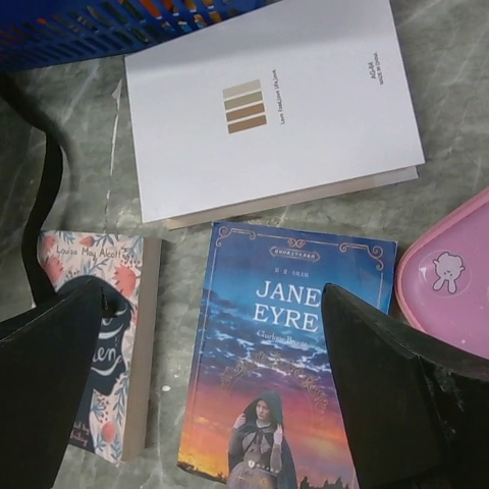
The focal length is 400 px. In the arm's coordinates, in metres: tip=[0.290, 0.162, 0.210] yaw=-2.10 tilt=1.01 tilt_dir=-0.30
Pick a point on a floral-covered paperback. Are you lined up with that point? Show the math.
Floral-covered paperback: at (95, 260)
Where the gripper would land if it went straight down: (295, 287)
Offset right in the picture ≈ -0.185 m
Offset up in the picture ≈ 0.023 m
Picture right, in the arm's axes = (cos(yaw), sin(yaw)) = (cos(-2.10), sin(-2.10)) = (-0.505, -0.863)
Picture up, in the arm's axes = (-sin(yaw), cos(yaw)) = (0.863, -0.505)
Move = offset right × picture right + offset up × picture up = -0.185 × (-0.505, -0.863) + 0.023 × (0.863, -0.505) = (0.113, 0.148) m
Goal = tip + move = (0.290, 0.162) + (0.113, 0.148) = (0.403, 0.310) m
Length of the move = √(0.113² + 0.148²) = 0.186 m
Lined up (within 0.02 m)? 0.186 ≥ 0.02, so no
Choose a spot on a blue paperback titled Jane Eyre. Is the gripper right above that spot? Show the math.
Blue paperback titled Jane Eyre: at (299, 306)
Where the gripper would land if it went straight down: (295, 287)
Offset right in the picture ≈ 0.003 m
Offset up in the picture ≈ -0.015 m
Picture right, in the arm's axes = (cos(yaw), sin(yaw)) = (cos(-2.10), sin(-2.10)) = (-0.505, -0.863)
Picture up, in the arm's axes = (-sin(yaw), cos(yaw)) = (0.863, -0.505)
Move = offset right × picture right + offset up × picture up = 0.003 × (-0.505, -0.863) + (-0.015) × (0.863, -0.505) = (-0.014, 0.005) m
Goal = tip + move = (0.290, 0.162) + (-0.014, 0.005) = (0.276, 0.167) m
Length of the move = √((-0.014)² + 0.005²) = 0.015 m
Lined up (within 0.02 m)? 0.015 < 0.02, so yes
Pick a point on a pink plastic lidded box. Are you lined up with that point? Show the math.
Pink plastic lidded box: at (482, 286)
Where the gripper would land if it went straight down: (295, 287)
Offset right in the picture ≈ 0.125 m
Offset up in the picture ≈ 0.001 m
Picture right, in the arm's axes = (cos(yaw), sin(yaw)) = (cos(-2.10), sin(-2.10)) = (-0.505, -0.863)
Picture up, in the arm's axes = (-sin(yaw), cos(yaw)) = (0.863, -0.505)
Move = offset right × picture right + offset up × picture up = 0.125 × (-0.505, -0.863) + 0.001 × (0.863, -0.505) = (-0.062, -0.108) m
Goal = tip + move = (0.290, 0.162) + (-0.062, -0.108) = (0.228, 0.054) m
Length of the move = √((-0.062)² + (-0.108)²) = 0.125 m
Lined up (within 0.02 m)? 0.125 ≥ 0.02, so no
